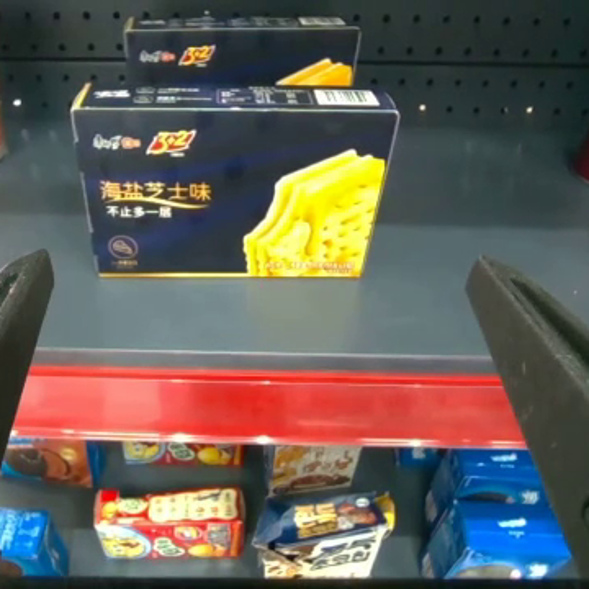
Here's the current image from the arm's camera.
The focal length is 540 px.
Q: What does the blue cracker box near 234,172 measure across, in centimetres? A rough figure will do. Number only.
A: 10
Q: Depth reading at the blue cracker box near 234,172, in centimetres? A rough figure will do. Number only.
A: 28
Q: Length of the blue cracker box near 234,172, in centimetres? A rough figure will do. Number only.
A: 16
